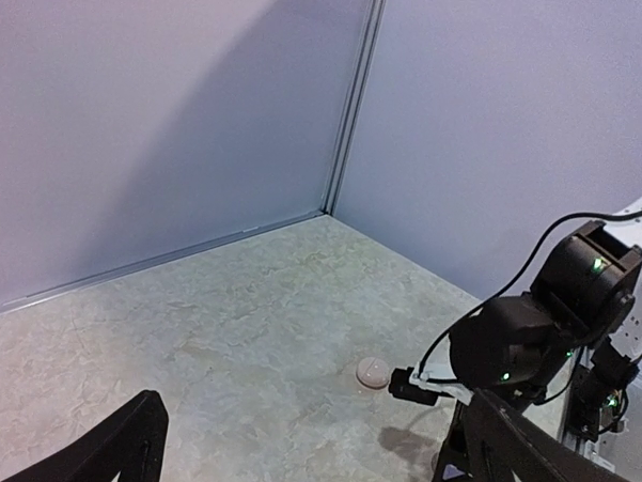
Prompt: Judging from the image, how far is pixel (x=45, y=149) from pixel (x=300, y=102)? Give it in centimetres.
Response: approx 53.3 centimetres

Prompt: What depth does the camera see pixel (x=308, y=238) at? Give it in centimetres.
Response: About 82.5 centimetres from the camera.

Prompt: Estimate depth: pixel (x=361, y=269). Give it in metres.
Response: It's roughly 0.757 metres from the lens.

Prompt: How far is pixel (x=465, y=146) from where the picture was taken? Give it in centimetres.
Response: That's 75.1 centimetres.

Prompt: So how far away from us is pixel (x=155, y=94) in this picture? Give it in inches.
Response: Depth: 19.6 inches.

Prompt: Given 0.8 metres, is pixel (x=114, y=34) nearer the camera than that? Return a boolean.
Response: True

